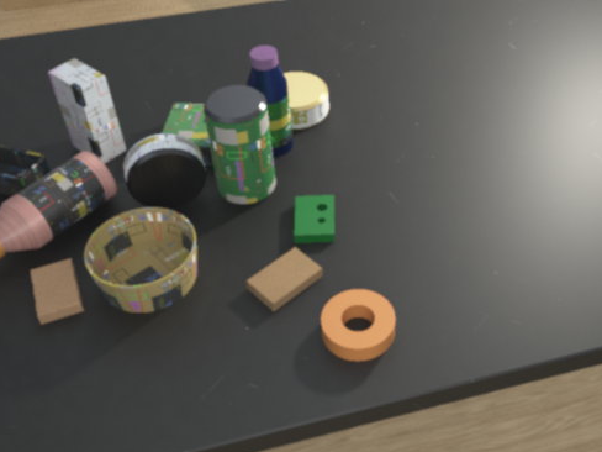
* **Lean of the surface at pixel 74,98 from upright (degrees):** 1°
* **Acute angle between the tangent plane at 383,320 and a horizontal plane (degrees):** 0°
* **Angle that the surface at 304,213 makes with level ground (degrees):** 0°
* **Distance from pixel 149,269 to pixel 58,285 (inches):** 3 inches
